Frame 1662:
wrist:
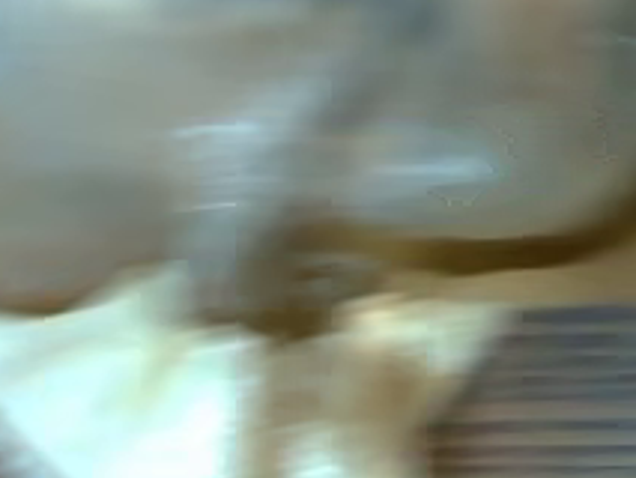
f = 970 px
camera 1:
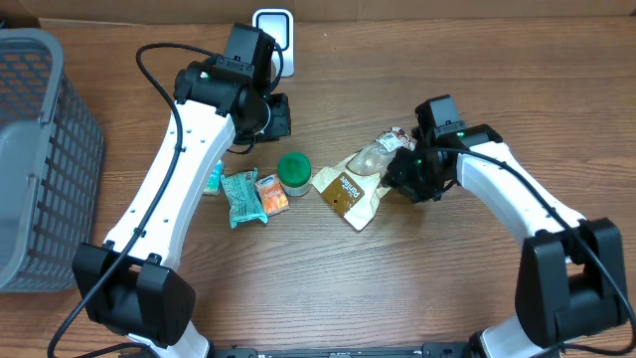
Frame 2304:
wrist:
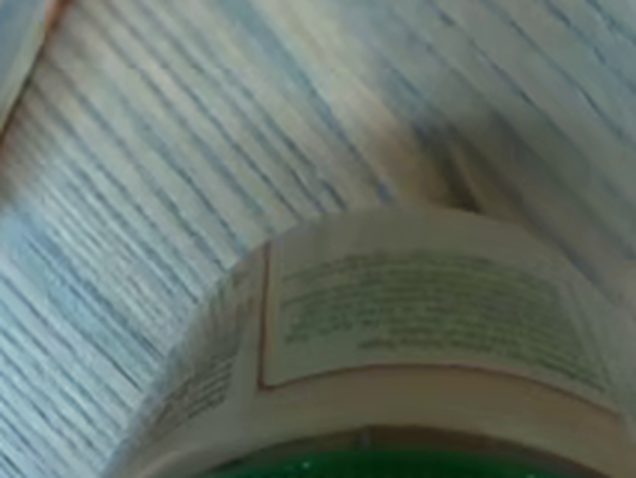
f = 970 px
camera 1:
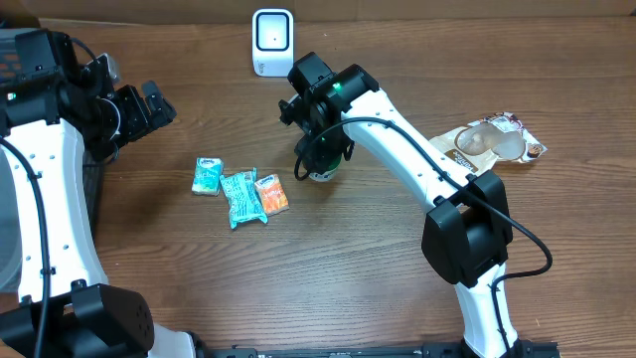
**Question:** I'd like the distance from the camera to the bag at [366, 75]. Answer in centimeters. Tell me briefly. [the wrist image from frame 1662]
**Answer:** 13.7 cm.

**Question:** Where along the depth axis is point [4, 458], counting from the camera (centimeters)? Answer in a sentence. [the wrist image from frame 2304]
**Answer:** The camera is 21.4 cm from point [4, 458].

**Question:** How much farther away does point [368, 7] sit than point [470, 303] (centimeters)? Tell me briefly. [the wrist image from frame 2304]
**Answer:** Just about 8.2 cm.

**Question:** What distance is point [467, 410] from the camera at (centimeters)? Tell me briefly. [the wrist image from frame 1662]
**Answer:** 15.7 cm or so.

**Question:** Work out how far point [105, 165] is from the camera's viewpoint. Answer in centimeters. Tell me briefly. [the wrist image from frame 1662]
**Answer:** Maybe 16.7 cm.

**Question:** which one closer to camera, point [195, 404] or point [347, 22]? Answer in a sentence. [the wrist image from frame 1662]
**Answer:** Point [347, 22] is nearer.

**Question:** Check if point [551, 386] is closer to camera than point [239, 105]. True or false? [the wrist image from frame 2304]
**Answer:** True

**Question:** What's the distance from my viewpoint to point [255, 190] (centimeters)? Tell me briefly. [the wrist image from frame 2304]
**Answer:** About 18.9 cm.

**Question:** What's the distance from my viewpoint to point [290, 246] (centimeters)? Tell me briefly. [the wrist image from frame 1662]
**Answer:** Roughly 15.4 cm.

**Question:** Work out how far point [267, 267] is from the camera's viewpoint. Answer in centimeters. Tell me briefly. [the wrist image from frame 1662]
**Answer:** Somewhere near 15.8 cm.

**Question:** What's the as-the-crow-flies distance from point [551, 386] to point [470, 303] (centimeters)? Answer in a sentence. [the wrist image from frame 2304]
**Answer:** I get 1.4 cm.

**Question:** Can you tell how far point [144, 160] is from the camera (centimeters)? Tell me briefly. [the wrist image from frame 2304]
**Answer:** Close to 19.1 cm.

